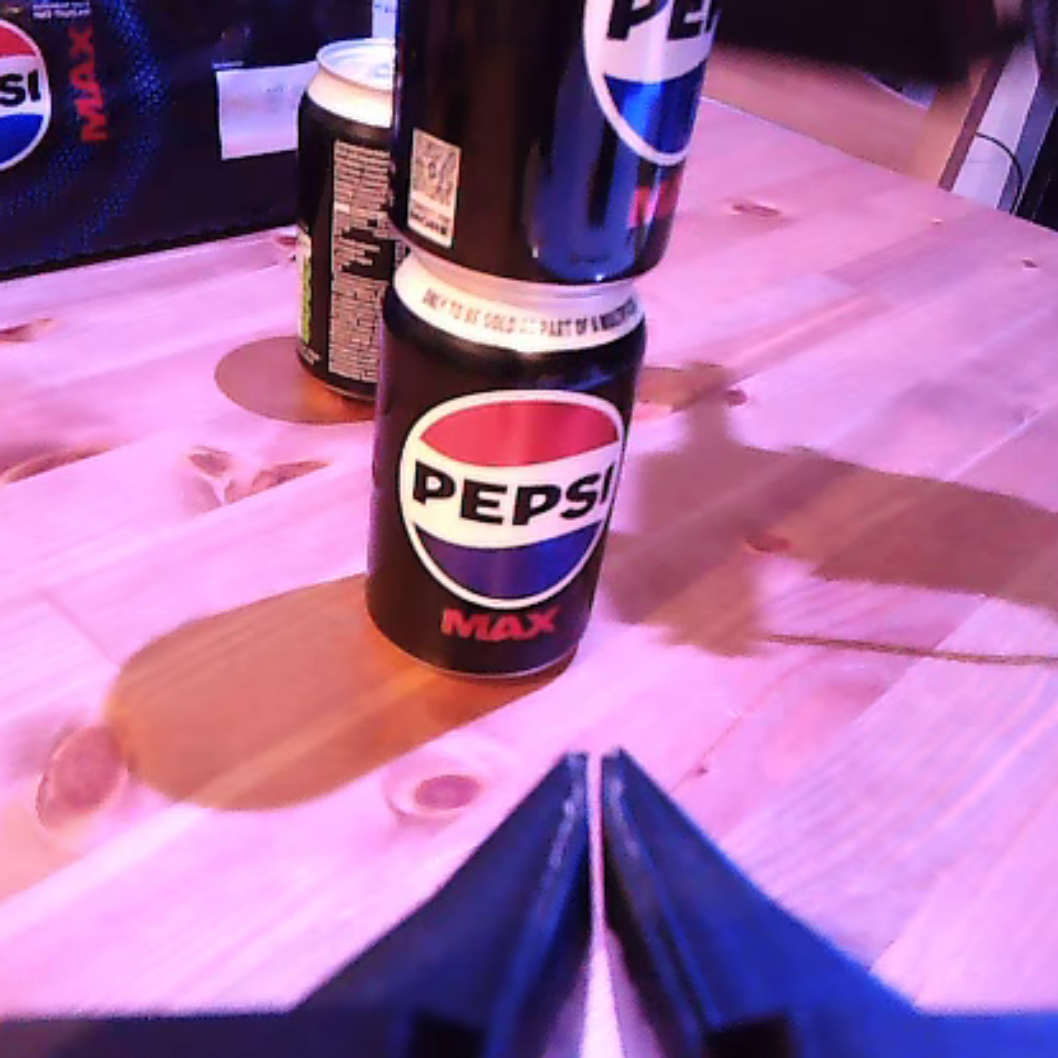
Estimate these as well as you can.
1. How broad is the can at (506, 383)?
0.059 m
